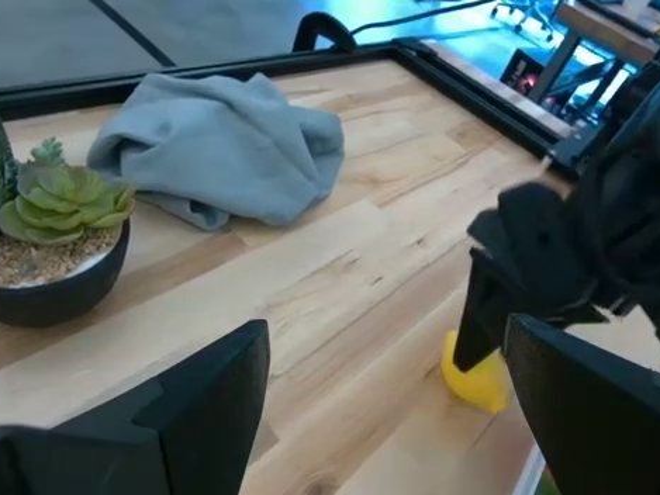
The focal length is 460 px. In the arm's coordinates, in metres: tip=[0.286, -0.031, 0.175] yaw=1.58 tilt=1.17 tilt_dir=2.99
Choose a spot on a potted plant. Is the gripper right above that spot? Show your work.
Potted plant: pixel (18, 225)
Spot straight below the gripper: below the picture
Error right in the picture ≈ -0.148 m
Error up in the picture ≈ 0.117 m
Picture right, in the arm's axes = (cos(yaw), sin(yaw)) = (cos(1.58), sin(1.58)) = (-0.009, 1.000)
Picture up, in the arm's axes = (-sin(yaw), cos(yaw)) = (-1.000, -0.009)
Move = error right × picture right + error up × picture up = -0.148 × (-0.009, 1.000) + 0.117 × (-1.000, -0.009) = (-0.116, -0.149) m
Target = tip + move = (0.286, -0.031) + (-0.116, -0.149) = (0.170, -0.180) m
Distance to move = √((-0.116)² + (-0.149)²) = 0.189 m
Lined up (within 0.02 m)? 0.189 ≥ 0.02, so no
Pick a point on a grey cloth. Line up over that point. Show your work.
Grey cloth: pixel (221, 152)
Spot straight below the gripper: below the picture
Error right in the picture ≈ -0.066 m
Error up in the picture ≈ 0.258 m
Picture right, in the arm's axes = (cos(yaw), sin(yaw)) = (cos(1.58), sin(1.58)) = (-0.009, 1.000)
Picture up, in the arm's axes = (-sin(yaw), cos(yaw)) = (-1.000, -0.009)
Move = error right × picture right + error up × picture up = -0.066 × (-0.009, 1.000) + 0.258 × (-1.000, -0.009) = (-0.257, -0.068) m
Target = tip + move = (0.286, -0.031) + (-0.257, -0.068) = (0.029, -0.099) m
Distance to move = √((-0.257)² + (-0.068)²) = 0.266 m
Already lined up (within 0.02 m)? 0.266 ≥ 0.02, so no
